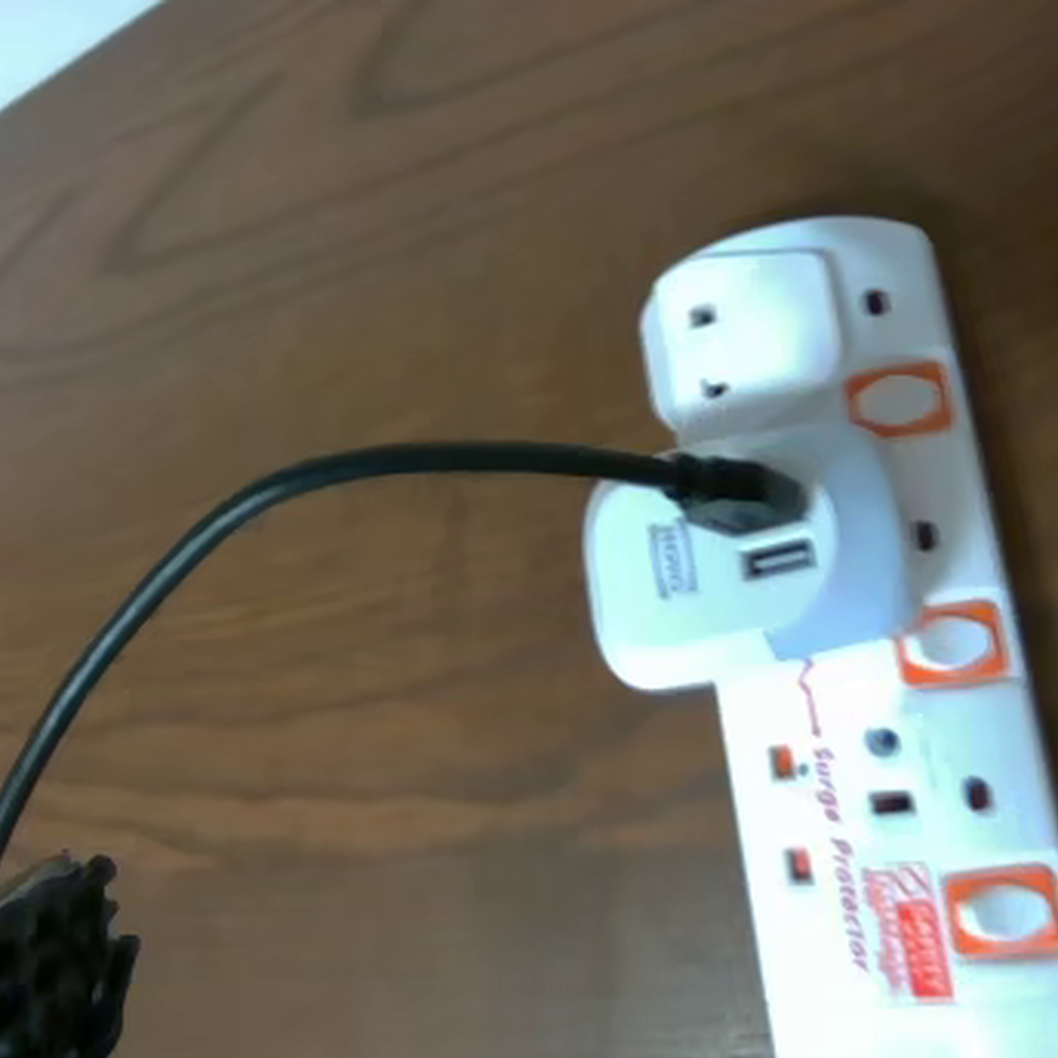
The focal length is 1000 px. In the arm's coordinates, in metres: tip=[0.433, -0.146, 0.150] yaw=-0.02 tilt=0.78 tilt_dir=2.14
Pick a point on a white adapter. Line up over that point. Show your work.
White adapter: at (718, 604)
Where the gripper would land: (876, 826)
Gap right in the picture ≈ -0.021 m
Gap up in the picture ≈ 0.044 m
Picture right, in the arm's axes = (cos(yaw), sin(yaw)) = (cos(-0.02), sin(-0.02)) = (1.000, -0.020)
Picture up, in the arm's axes = (-sin(yaw), cos(yaw)) = (0.020, 1.000)
Move = gap right × picture right + gap up × picture up = -0.021 × (1.000, -0.020) + 0.044 × (0.020, 1.000) = (-0.020, 0.044) m
New position = tip + move = (0.433, -0.146) + (-0.020, 0.044) = (0.413, -0.102) m
Distance to move = √((-0.020)² + 0.044²) = 0.048 m
Lined up before moving (within 0.02 m)? 0.048 ≥ 0.02, so no
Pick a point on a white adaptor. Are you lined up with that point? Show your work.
White adaptor: at (841, 613)
Where the gripper would land: (876, 826)
Gap right in the picture ≈ 0.002 m
Gap up in the picture ≈ 0.041 m
Picture right, in the arm's axes = (cos(yaw), sin(yaw)) = (cos(-0.02), sin(-0.02)) = (1.000, -0.020)
Picture up, in the arm's axes = (-sin(yaw), cos(yaw)) = (0.020, 1.000)
Move = gap right × picture right + gap up × picture up = 0.002 × (1.000, -0.020) + 0.041 × (0.020, 1.000) = (0.003, 0.041) m
New position = tip + move = (0.433, -0.146) + (0.003, 0.041) = (0.436, -0.105) m
Distance to move = √(0.003² + 0.041²) = 0.041 m
Lined up (within 0.02 m)? 0.041 ≥ 0.02, so no
